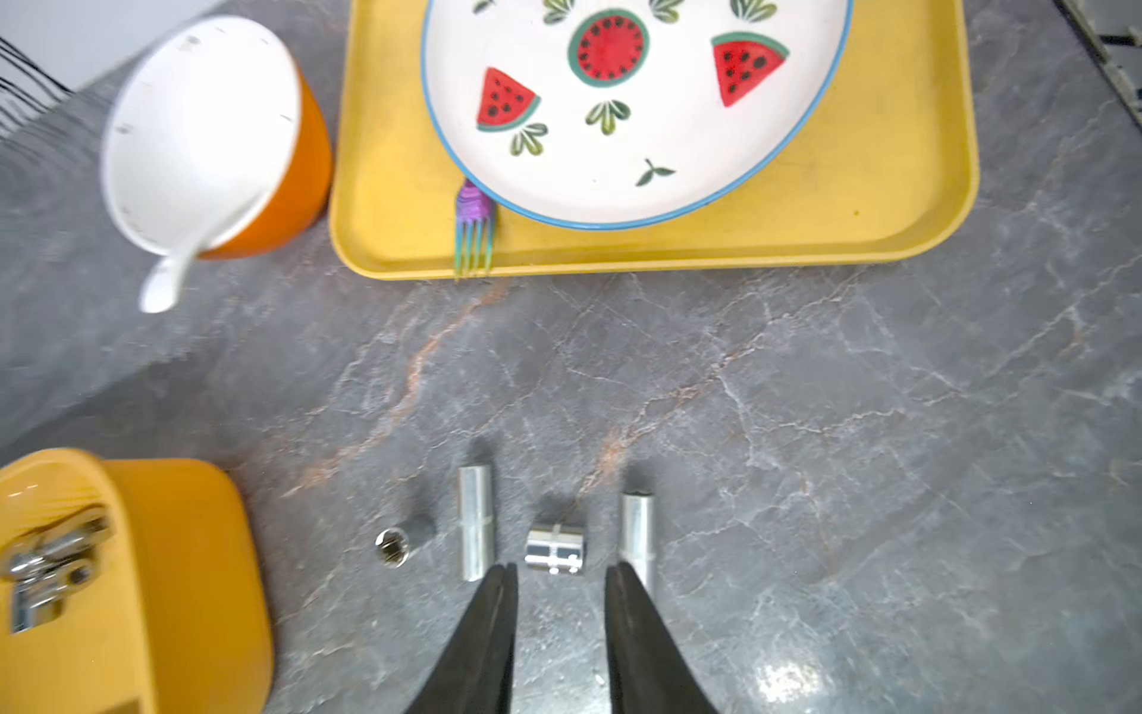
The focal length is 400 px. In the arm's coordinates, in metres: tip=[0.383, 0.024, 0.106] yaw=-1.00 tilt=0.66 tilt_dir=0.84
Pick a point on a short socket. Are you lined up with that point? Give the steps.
Short socket: pixel (554, 549)
Where the gripper would land if it went straight down: (603, 506)
Gap right in the picture ~ -0.021 m
Gap up in the picture ~ -0.015 m
Picture right, in the arm's axes = (cos(yaw), sin(yaw)) = (cos(-1.00), sin(-1.00)) = (0.540, -0.841)
Picture up, in the arm's axes = (-sin(yaw), cos(yaw)) = (0.841, 0.540)
Move = gap right * picture right + gap up * picture up = -0.021 * (0.540, -0.841) + (-0.015) * (0.841, 0.540) = (-0.024, 0.010) m
Target = tip + move = (0.383, 0.024) + (-0.024, 0.010) = (0.359, 0.034) m
Length of the move = sqrt((-0.024)**2 + 0.010**2) = 0.026 m
Lined up (within 0.02 m)? 0.026 >= 0.02, so no
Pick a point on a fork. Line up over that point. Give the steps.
Fork: pixel (474, 237)
Where the gripper would land if it went straight down: (603, 506)
Gap right in the picture ~ -0.068 m
Gap up in the picture ~ 0.128 m
Picture right, in the arm's axes = (cos(yaw), sin(yaw)) = (cos(-1.00), sin(-1.00)) = (0.540, -0.841)
Picture up, in the arm's axes = (-sin(yaw), cos(yaw)) = (0.841, 0.540)
Move = gap right * picture right + gap up * picture up = -0.068 * (0.540, -0.841) + 0.128 * (0.841, 0.540) = (0.071, 0.126) m
Target = tip + move = (0.383, 0.024) + (0.071, 0.126) = (0.454, 0.150) m
Length of the move = sqrt(0.071**2 + 0.126**2) = 0.145 m
Already lined up (within 0.02 m)? 0.145 >= 0.02, so no
